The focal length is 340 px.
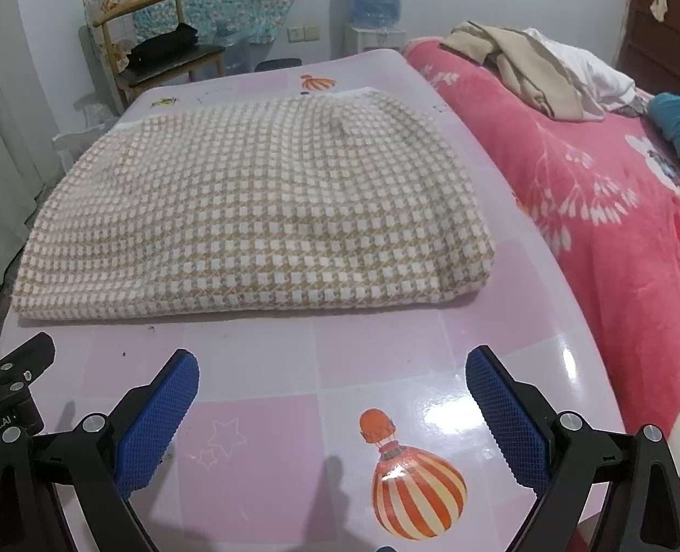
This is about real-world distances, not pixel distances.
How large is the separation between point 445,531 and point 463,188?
0.255m

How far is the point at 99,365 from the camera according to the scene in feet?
0.706

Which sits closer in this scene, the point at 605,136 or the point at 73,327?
the point at 73,327

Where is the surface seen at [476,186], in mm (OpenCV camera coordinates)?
(141, -91, 313)

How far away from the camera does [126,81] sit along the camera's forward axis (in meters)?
0.888

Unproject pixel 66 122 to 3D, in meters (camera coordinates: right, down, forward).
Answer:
(-1.327, -0.725, 1.070)

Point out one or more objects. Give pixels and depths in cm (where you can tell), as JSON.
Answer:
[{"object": "glossy pink table", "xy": [270, 392], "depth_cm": 21.0}, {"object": "pink floral blanket", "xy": [650, 257]}]

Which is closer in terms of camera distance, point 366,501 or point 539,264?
point 366,501

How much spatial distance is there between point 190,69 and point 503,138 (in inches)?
44.59

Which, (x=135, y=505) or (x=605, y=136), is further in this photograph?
(x=605, y=136)

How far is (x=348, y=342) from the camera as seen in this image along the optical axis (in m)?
0.233

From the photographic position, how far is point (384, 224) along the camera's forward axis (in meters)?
0.255

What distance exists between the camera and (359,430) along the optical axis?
7.68 inches

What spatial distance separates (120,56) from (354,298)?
168.2 cm

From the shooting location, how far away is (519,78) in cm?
43.1

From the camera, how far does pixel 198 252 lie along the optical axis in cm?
23.7

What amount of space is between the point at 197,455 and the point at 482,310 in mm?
231

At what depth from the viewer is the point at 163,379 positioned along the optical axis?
0.086 m
